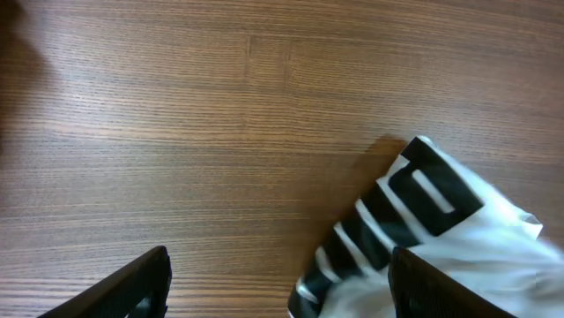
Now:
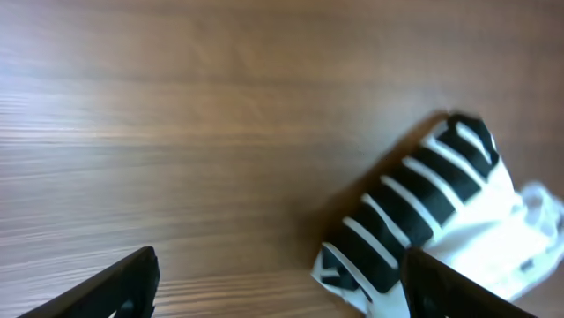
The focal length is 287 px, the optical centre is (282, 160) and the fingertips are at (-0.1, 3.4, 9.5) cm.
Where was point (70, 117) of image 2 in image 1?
[137, 118]
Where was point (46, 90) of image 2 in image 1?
[120, 93]
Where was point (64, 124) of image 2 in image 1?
[131, 123]
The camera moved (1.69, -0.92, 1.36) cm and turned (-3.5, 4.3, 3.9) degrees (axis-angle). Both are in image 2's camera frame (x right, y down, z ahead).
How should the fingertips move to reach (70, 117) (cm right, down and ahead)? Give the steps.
In image 1: (137, 118)
Lens distortion: small
With the camera's turn undone = (137, 118) rotated by (3.5, -4.3, -3.9) degrees = (104, 109)
Disparity in x = 104 - 70 = 34 px
Pixels from centre = 104 - 282 = -178 px
Depth = (focal length × move right - pixels from centre × move ahead) / disparity = (287 × 1.69 - (-178) × 1.36) / 34 = (485.03 - (-242.08)) / 34 = 727.11 / 34 = 21.4 cm
Right of the camera ≈ -16.0 cm
Down from the camera ≈ -3.2 cm
From the fingertips = (right, down, depth) - fingertips = (-16.0, -3.2, 21.4) - (-0.1, 3.4, 9.5) = (-15.9, -6.6, 11.9) cm
Between the fingers? no
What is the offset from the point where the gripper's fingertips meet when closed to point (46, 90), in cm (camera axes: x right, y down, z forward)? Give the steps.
In image 1: (120, 93)
Lens distortion: small
With the camera's turn undone = (120, 93) rotated by (3.5, -4.3, -3.9) degrees = (82, 83)
Disparity in x = 82 - 46 = 36 px
Pixels from centre = 82 - 282 = -200 px
Depth = (focal length × move right - pixels from centre × move ahead) / disparity = (287 × 1.69 - (-200) × 1.36) / 36 = (485.03 - (-272)) / 36 = 757.03 / 36 = 21.0 cm
Right of the camera ≈ -17.5 cm
Down from the camera ≈ -5.2 cm
From the fingertips = (right, down, depth) - fingertips = (-17.5, -5.2, 21.0) - (-0.1, 3.4, 9.5) = (-17.4, -8.6, 11.5) cm
Between the fingers? no
